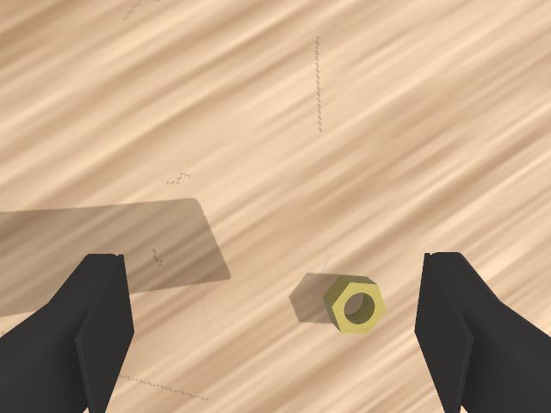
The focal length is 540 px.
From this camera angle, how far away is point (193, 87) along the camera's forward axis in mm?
149

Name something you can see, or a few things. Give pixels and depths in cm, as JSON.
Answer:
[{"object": "nut", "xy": [363, 313], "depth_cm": 17.0}]

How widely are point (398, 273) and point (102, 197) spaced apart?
0.313 feet

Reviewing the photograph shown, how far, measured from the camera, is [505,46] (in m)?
0.172

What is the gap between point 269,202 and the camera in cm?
16.0

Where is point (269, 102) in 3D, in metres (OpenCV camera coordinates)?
(-0.002, -0.030, 0.155)

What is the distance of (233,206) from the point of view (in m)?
0.157

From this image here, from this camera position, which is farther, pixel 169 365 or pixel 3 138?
pixel 169 365

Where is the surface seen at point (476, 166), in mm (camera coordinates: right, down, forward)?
(66, -13, 176)

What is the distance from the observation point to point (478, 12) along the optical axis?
167 millimetres

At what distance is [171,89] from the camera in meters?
0.147

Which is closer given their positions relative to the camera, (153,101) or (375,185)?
(153,101)

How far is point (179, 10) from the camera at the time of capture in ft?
0.473

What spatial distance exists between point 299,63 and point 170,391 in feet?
0.344

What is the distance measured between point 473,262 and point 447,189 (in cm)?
2.8

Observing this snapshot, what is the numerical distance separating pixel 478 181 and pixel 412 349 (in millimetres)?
61

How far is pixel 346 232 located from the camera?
0.168 metres

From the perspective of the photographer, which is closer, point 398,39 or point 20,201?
point 20,201
